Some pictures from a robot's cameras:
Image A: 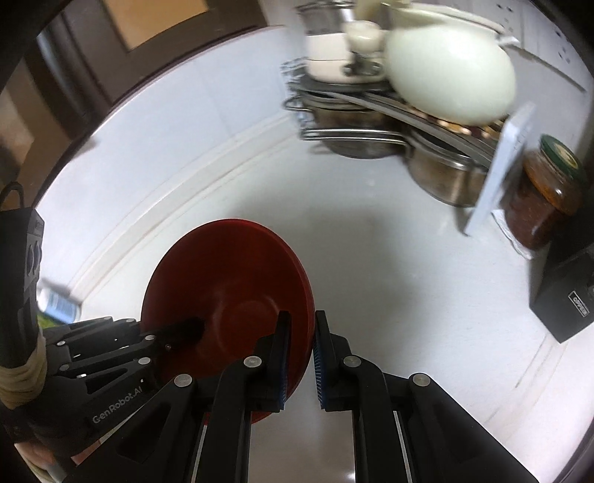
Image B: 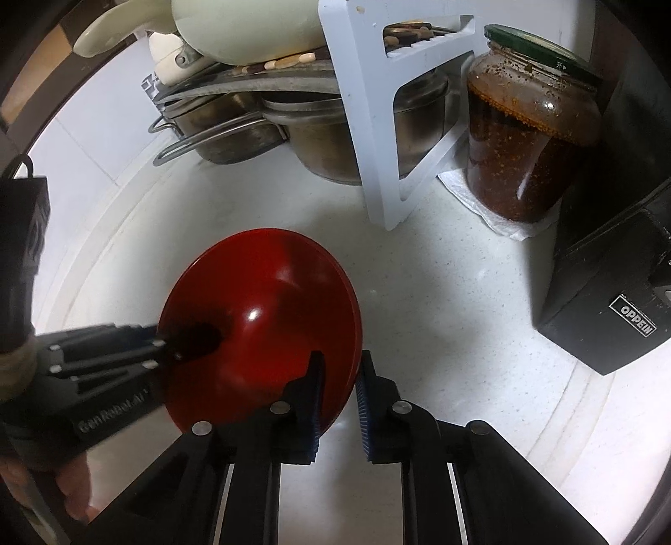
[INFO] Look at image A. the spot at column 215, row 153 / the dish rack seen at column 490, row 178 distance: 0.436m
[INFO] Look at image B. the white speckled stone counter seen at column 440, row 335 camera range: 0.152m
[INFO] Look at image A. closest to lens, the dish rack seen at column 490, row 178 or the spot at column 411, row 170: The dish rack seen at column 490, row 178
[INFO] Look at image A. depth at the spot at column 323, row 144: 0.398m
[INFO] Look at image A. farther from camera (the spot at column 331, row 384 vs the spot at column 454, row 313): The spot at column 454, row 313
